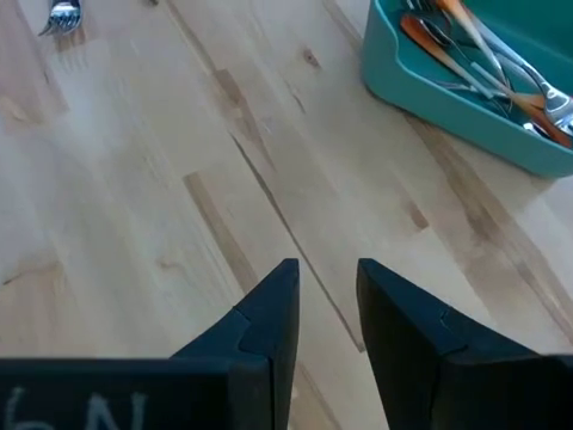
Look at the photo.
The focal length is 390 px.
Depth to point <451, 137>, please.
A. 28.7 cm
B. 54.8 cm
A.
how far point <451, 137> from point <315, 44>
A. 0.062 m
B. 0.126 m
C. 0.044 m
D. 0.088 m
B.
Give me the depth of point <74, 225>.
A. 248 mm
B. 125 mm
A.
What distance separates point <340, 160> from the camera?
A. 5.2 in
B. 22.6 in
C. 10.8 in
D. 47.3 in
C.
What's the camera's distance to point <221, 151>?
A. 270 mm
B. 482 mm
A.
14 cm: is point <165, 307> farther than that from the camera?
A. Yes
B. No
A.
